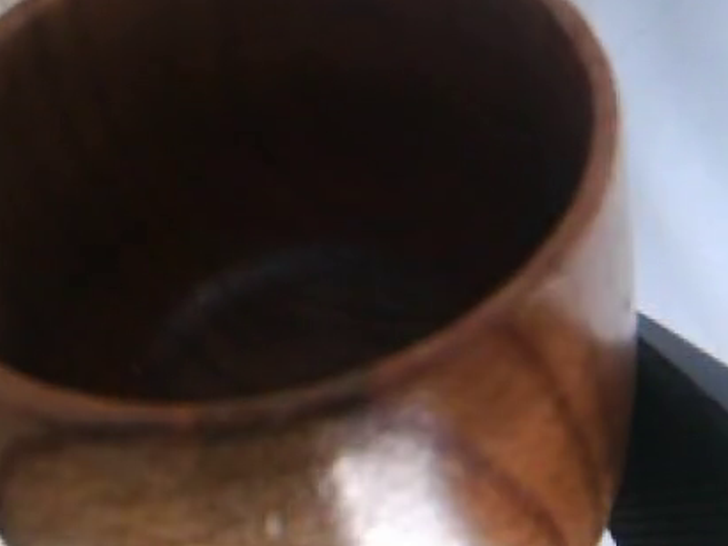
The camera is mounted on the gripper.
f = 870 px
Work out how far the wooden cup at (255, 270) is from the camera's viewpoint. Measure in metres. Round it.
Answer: 0.13 metres
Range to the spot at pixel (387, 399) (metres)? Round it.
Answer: 0.06 metres
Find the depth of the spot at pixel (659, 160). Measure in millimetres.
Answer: 583 millimetres
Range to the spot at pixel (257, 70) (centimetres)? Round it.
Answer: 11 centimetres
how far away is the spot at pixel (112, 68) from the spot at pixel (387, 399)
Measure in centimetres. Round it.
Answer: 6 centimetres
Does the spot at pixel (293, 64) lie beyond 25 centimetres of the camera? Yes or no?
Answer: No
